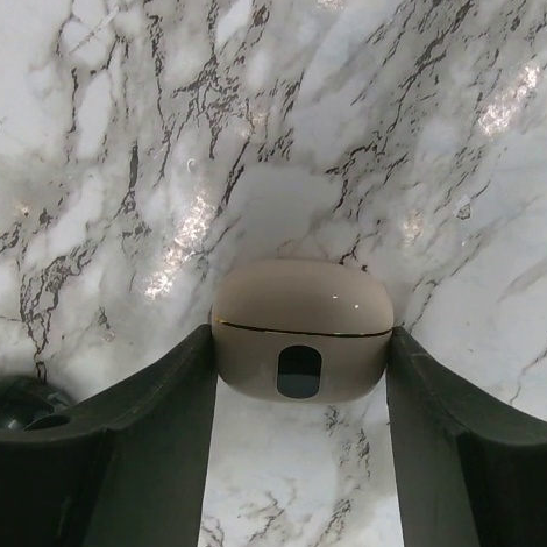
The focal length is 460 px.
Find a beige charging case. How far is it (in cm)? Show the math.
Pixel: (302, 327)
Edges: (214, 327), (390, 334)
Size in the image = √((390 - 214)² + (334 - 327)²) = 176 px
Actual size ≈ 5.2 cm
Depth = focal length · actual size / size in the image = 460 · 5.2 / 176 = 13.6 cm
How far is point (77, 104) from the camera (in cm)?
12.4
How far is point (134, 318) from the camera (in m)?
0.150
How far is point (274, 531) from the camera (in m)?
0.189
